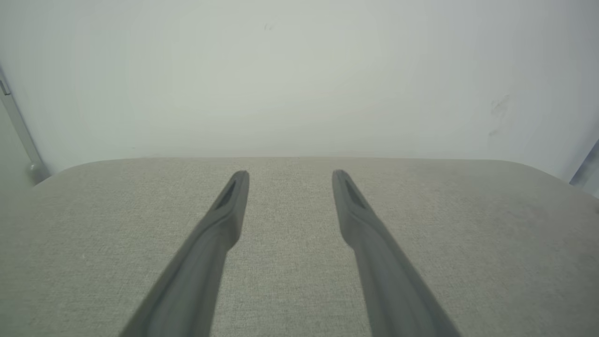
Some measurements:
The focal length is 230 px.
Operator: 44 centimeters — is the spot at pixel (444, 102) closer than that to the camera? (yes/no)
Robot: No.
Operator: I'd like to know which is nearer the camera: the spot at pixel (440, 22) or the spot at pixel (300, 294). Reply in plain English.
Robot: The nearer one is the spot at pixel (300, 294).
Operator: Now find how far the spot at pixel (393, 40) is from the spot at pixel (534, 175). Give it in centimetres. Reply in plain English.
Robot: I'd say 46.5 centimeters.
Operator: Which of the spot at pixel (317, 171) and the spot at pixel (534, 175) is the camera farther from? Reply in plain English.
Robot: I'd go with the spot at pixel (534, 175).
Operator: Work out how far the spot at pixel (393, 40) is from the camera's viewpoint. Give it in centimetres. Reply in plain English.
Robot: It's about 58.5 centimeters away.
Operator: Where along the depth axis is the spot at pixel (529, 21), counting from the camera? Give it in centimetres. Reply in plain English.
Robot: The spot at pixel (529, 21) sits about 59.9 centimeters away.
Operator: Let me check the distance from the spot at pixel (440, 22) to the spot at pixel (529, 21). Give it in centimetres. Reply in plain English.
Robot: Somewhere around 28.2 centimeters.
